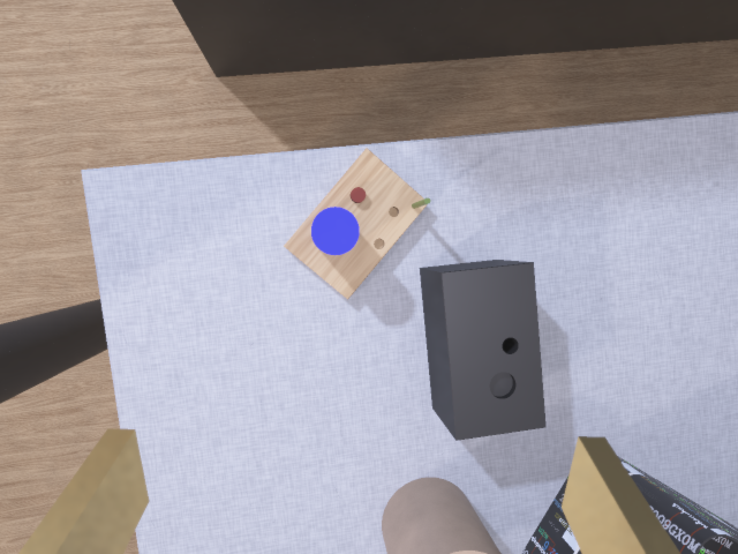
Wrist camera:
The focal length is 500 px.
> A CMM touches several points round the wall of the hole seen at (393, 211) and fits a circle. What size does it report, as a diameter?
About 0.8 cm
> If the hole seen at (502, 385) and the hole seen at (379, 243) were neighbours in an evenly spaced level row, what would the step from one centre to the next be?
About 13.1 cm
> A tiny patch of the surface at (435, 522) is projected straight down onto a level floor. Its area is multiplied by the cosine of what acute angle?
About 90 deg
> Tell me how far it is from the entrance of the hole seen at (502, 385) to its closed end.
About 0.6 cm
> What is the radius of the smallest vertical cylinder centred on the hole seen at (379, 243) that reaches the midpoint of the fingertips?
About 7.0 cm
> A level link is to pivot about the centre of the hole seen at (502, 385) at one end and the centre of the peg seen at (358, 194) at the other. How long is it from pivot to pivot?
About 17.1 cm
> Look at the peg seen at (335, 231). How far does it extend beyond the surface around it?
About 5.3 cm
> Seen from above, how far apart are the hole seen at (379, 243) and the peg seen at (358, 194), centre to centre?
About 4.2 cm
